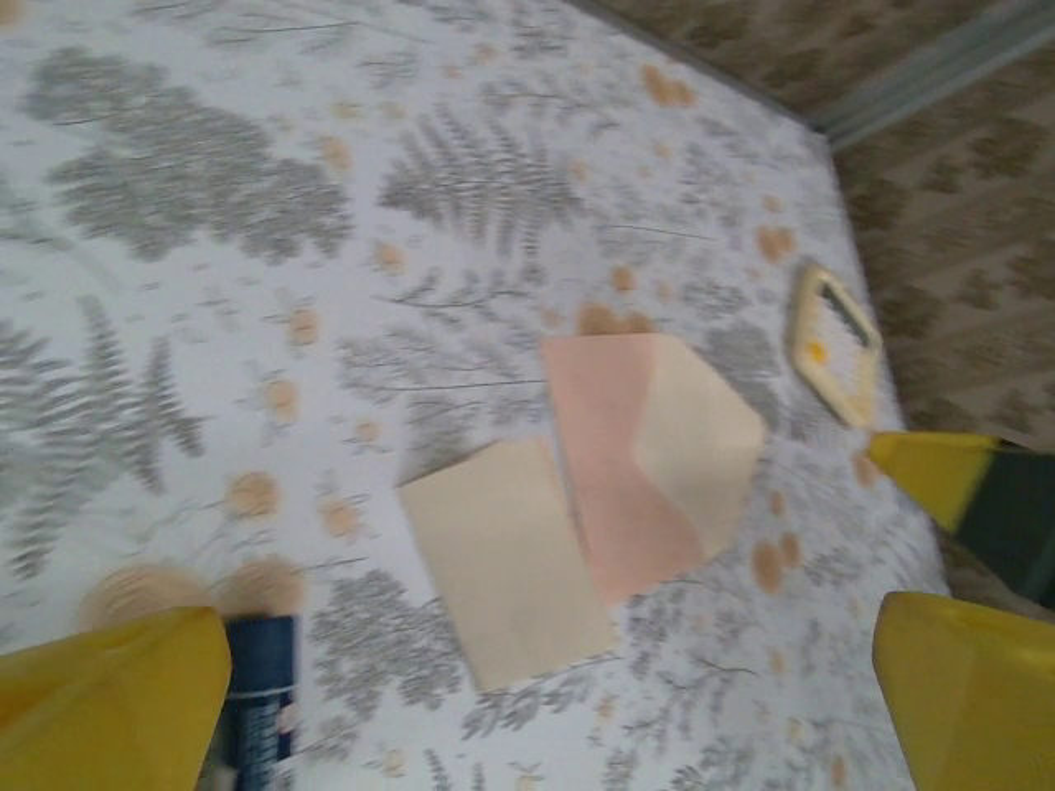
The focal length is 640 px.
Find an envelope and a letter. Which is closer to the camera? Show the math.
Envelope: at (635, 470), depth ≈ 41.2 cm
Letter: at (508, 562), depth ≈ 31.6 cm
Comparison: 31.6 < 41.2
Answer: letter
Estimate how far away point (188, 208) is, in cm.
26.9
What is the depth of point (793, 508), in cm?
52.6
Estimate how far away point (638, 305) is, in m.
0.455
